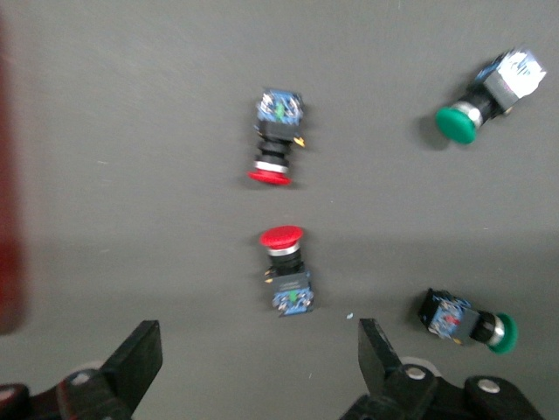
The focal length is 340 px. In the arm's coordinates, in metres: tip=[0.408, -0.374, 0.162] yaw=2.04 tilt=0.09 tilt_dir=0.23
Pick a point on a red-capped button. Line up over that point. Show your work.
Red-capped button: pixel (282, 236)
Where the gripper would land: (273, 257)
Offset right in the picture: about 0.008 m
Offset up in the picture: about 0.017 m
Picture right, in the arm's axes = (cos(yaw), sin(yaw)) = (cos(2.04), sin(2.04)) = (-0.452, 0.892)
Picture up, in the arm's axes = (-sin(yaw), cos(yaw)) = (-0.892, -0.452)
Move = offset right * picture right + offset up * picture up = 0.008 * (-0.452, 0.892) + 0.017 * (-0.892, -0.452) = (-0.019, -0.001) m
Target = tip + move = (0.408, -0.374) + (-0.019, -0.001) = (0.389, -0.375) m
Length of the move = sqrt((-0.019)^2 + (-0.001)^2) = 0.019 m
Lined up before moving (within 0.02 m)? 0.019 < 0.02, so yes
